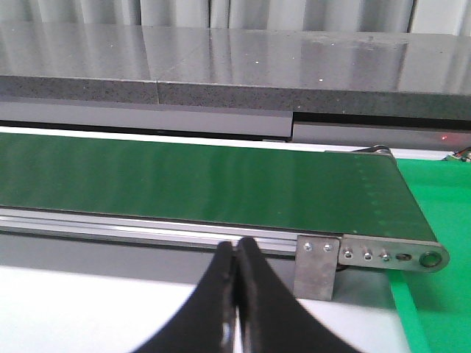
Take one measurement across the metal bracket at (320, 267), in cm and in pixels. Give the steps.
Physical size ≈ 3.3 cm
Opposite edges: (295, 265), (336, 269)
Size in the image = √((336 − 295)² + (269 − 265)²) = 41 px
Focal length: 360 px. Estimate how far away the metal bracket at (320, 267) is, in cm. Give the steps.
Depth = focal length × physical size / size in the image = 360 × 3.3 / 41 = 29.0 cm
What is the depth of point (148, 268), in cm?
36.0
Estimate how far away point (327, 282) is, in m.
0.313
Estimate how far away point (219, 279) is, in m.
0.087
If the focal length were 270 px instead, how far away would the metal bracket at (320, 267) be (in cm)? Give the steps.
Depth = focal length × physical size / size in the image = 270 × 3.3 / 41 = 21.7 cm
